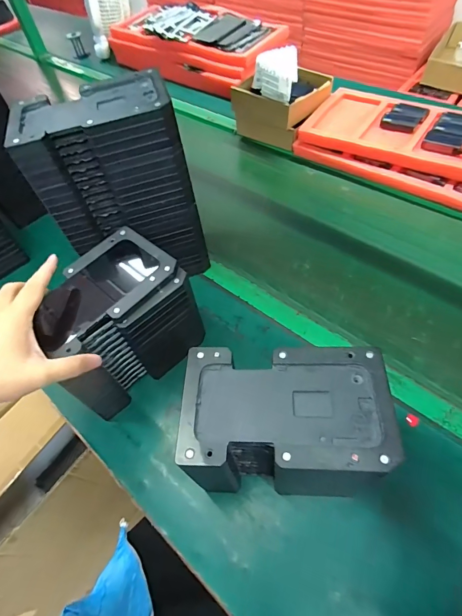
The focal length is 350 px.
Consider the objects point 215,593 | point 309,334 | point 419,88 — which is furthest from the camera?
point 419,88

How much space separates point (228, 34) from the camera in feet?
3.202

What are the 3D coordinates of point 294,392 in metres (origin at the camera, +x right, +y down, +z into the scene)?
(0.060, 0.079, 0.327)

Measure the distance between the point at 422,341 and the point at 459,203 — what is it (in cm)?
29.9

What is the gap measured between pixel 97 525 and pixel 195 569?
0.371m

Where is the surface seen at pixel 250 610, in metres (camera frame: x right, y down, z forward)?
(0.020, 0.308, 0.353)

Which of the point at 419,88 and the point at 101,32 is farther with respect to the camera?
the point at 419,88

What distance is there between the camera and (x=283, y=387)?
0.330 m

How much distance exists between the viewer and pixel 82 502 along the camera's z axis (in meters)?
0.629

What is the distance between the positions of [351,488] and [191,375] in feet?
0.832

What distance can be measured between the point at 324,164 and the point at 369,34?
1.363 metres

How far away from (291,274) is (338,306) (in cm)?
9.7

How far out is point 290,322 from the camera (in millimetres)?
540

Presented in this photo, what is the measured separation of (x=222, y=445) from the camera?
29.9 cm

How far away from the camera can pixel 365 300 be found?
22.42 inches

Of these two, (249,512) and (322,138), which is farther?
(322,138)

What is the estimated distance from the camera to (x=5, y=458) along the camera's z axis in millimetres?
748

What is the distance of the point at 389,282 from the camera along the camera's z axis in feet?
1.909

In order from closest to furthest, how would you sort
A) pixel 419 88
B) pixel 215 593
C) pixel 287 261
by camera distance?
pixel 215 593 < pixel 287 261 < pixel 419 88

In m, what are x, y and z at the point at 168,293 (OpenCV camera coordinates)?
(-0.075, -0.017, 0.418)

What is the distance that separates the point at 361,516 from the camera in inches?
16.03

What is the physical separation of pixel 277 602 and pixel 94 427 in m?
0.298

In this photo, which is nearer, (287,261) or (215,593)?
(215,593)
